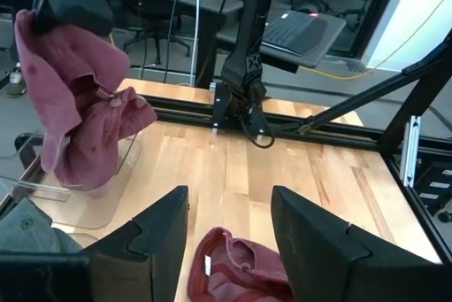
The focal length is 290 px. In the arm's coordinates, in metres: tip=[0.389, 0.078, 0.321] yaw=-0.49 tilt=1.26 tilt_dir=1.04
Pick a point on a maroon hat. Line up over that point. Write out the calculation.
Maroon hat: pixel (120, 115)
Where the gripper would land: below the picture
Error right in the picture ≈ -0.110 m
Error up in the picture ≈ 0.286 m
Picture right, in the arm's axes = (cos(yaw), sin(yaw)) = (cos(-0.49), sin(-0.49)) = (0.882, -0.471)
Picture up, in the arm's axes = (-sin(yaw), cos(yaw)) = (0.471, 0.882)
Move = error right * picture right + error up * picture up = -0.110 * (0.882, -0.471) + 0.286 * (0.471, 0.882) = (0.038, 0.304) m
New position = tip + move = (0.389, 0.078) + (0.038, 0.304) = (0.427, 0.382) m
Distance to move = sqrt(0.038^2 + 0.304^2) = 0.306 m
Already lined up (within 0.02 m)? 0.306 >= 0.02, so no
